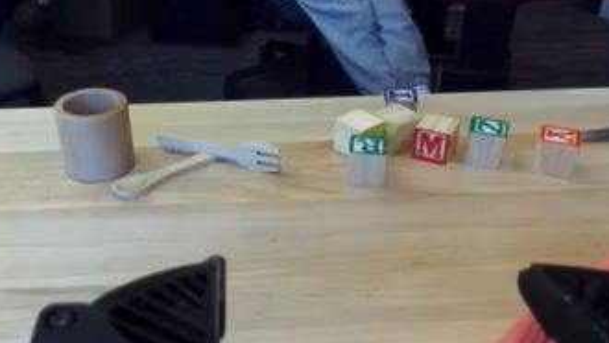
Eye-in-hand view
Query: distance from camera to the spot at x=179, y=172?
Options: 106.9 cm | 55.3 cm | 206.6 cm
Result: 55.3 cm
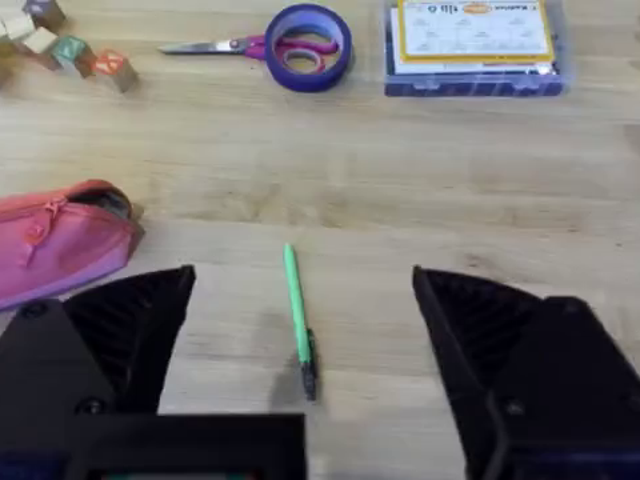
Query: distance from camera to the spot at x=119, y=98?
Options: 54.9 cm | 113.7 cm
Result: 54.9 cm
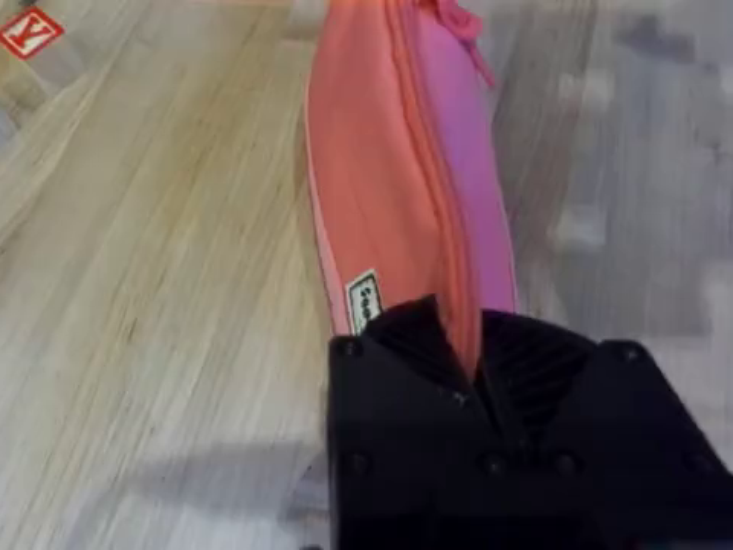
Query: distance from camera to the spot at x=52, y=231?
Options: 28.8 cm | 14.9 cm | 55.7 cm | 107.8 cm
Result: 28.8 cm
